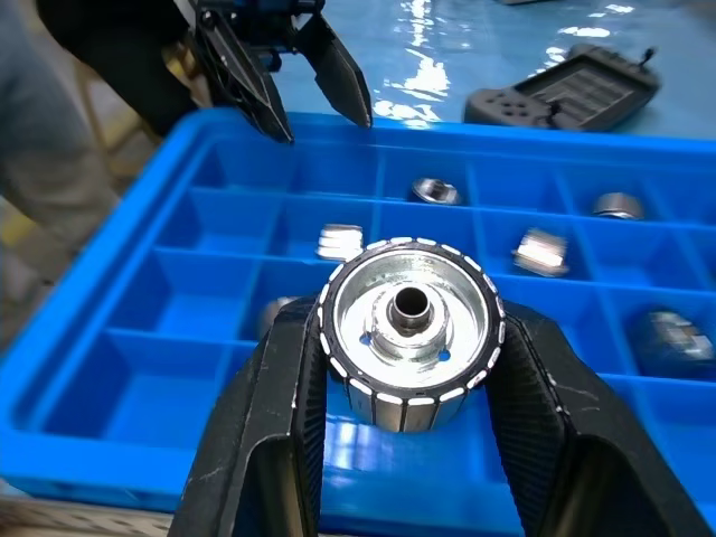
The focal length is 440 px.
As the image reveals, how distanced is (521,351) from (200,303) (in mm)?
168

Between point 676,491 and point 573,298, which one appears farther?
point 573,298

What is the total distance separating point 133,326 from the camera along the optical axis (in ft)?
0.60

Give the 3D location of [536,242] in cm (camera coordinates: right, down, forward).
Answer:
(9.0, -1.2, 21.2)

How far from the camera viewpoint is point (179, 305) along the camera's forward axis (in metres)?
0.21

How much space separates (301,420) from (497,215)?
0.589 feet

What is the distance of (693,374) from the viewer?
171 mm

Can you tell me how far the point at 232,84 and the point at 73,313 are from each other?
0.13 m

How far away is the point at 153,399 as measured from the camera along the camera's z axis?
174 millimetres

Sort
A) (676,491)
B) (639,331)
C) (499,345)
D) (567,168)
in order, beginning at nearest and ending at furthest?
(676,491) < (499,345) < (639,331) < (567,168)

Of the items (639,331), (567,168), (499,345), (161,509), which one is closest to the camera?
(499,345)

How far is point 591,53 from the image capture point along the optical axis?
396 mm

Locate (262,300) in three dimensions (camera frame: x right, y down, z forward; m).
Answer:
(-0.040, 0.016, 0.201)

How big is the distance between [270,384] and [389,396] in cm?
2.1

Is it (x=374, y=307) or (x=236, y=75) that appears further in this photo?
(x=236, y=75)

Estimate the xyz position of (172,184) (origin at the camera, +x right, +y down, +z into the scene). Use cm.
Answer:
(-9.0, -4.1, 22.1)

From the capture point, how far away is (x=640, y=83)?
1.219 feet

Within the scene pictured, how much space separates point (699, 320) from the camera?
187 millimetres

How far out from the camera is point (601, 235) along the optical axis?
219mm

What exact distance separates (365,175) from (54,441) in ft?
0.63

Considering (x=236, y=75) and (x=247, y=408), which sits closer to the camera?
(x=247, y=408)

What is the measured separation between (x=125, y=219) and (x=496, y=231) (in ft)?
0.57

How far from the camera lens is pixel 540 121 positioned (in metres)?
0.32
